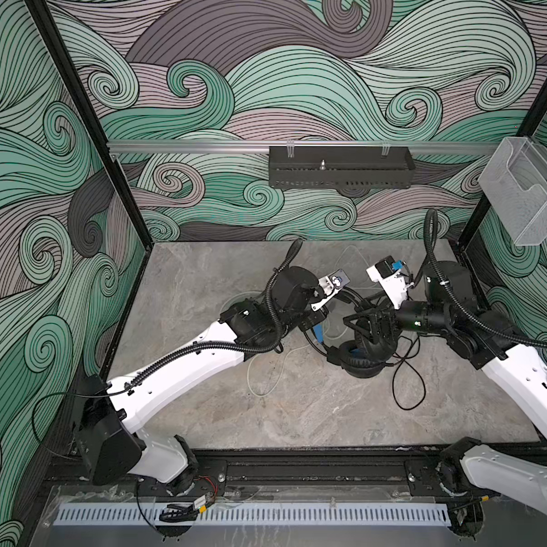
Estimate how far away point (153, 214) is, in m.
1.20
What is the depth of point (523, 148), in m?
0.93
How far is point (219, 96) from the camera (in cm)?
89.3
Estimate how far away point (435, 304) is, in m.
0.55
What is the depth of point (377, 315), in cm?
59.5
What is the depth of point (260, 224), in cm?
122.7
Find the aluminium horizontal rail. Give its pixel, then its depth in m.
(434, 145), 0.981 m
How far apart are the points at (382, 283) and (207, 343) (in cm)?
32.9
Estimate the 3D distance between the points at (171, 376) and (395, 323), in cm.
39.3
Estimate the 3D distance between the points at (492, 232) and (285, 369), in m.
0.83
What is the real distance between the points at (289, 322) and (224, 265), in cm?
67.3
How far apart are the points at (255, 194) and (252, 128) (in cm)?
23.3
